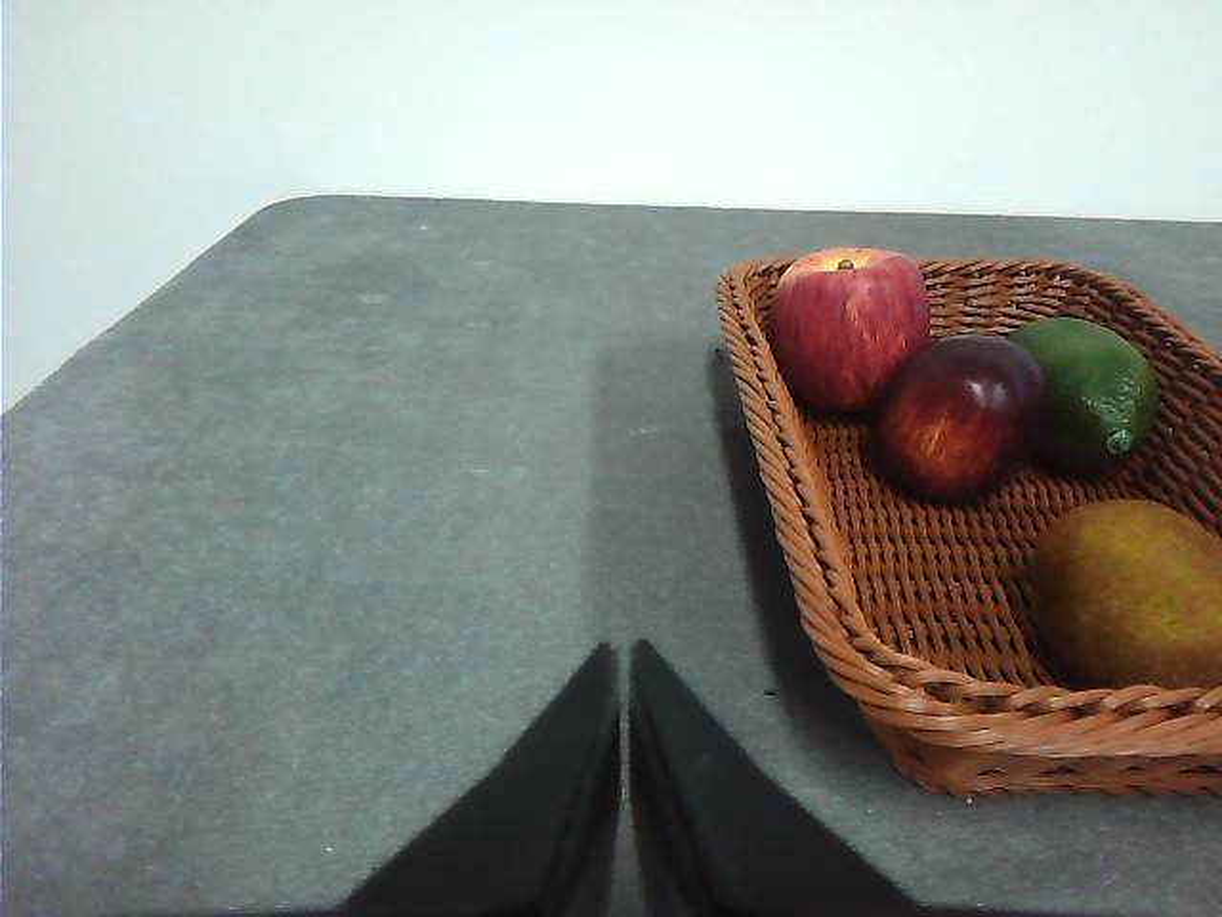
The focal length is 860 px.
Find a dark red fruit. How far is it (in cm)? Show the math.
Location: (959, 413)
Edges: (908, 488), (1016, 344)
Apparent span = sqrt((1016 - 908)**2 + (488 - 344)**2) = 180 px
True span ~ 6.6 cm
Distance from the camera = focal length * true span / apparent span = 860 * 6.6 / 180 = 31.5 cm
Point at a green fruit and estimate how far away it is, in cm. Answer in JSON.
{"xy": [1087, 392], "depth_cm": 33.4}
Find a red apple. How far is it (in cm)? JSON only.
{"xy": [850, 325], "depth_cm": 35.8}
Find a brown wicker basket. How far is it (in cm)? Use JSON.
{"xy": [821, 575], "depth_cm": 22.4}
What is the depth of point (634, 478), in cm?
36.7
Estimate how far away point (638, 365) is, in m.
0.46
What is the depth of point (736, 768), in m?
0.09
